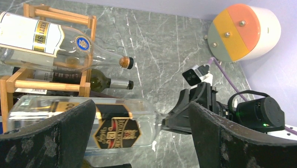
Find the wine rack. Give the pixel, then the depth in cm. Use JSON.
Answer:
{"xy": [47, 85], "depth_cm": 26.4}

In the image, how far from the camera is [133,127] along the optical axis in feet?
0.766

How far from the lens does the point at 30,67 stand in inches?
10.82

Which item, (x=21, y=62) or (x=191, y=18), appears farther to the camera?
(x=191, y=18)

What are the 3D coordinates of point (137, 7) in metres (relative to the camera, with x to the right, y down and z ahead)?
(-0.048, -0.347, 0.718)

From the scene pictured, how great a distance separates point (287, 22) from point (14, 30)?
96.6 cm

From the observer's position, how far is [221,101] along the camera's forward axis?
710 mm

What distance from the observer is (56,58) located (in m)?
0.265

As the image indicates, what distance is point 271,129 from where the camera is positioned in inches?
11.96

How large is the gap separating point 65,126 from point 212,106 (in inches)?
11.09

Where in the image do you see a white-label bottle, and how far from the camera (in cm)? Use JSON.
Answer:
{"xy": [47, 42], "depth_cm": 25.0}

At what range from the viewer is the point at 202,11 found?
0.840m

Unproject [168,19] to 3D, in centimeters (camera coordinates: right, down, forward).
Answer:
(9.7, -31.5, 77.9)

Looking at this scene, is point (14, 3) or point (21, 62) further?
point (14, 3)

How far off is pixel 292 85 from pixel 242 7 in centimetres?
41.9

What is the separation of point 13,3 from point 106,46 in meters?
0.327

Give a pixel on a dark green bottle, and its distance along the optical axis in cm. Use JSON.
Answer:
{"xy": [103, 82], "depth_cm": 43.9}

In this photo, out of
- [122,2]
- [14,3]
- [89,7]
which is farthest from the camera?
[122,2]

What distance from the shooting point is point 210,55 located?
796mm

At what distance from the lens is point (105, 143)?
0.224 metres
